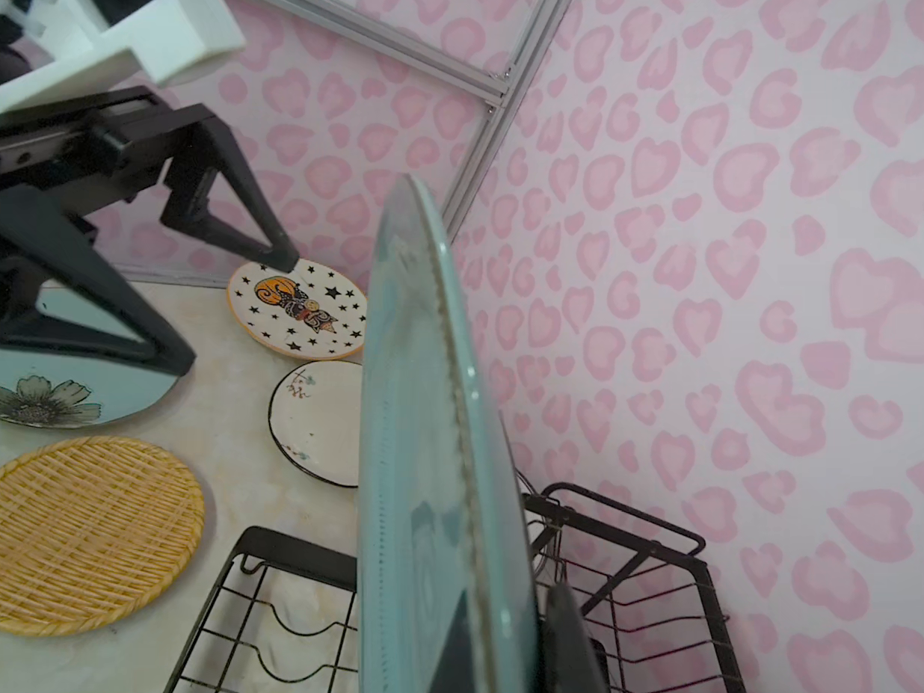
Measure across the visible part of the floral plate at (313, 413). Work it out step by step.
Physical size ≈ 16.0 cm
Edge pixels: (312, 476), (316, 361)
Size in pixels = √((316 - 312)² + (476 - 361)²) = 115 px
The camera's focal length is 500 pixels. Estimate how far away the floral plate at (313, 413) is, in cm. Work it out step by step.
Depth = focal length · physical size / size in pixels = 500 · 16.0 / 115 = 69.6 cm
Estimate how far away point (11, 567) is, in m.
0.412
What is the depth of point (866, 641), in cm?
45.3
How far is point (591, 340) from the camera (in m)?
0.704
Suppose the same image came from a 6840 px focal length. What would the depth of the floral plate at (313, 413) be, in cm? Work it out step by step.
Depth = focal length · physical size / size in pixels = 6840 · 16.0 / 115 = 951.7 cm
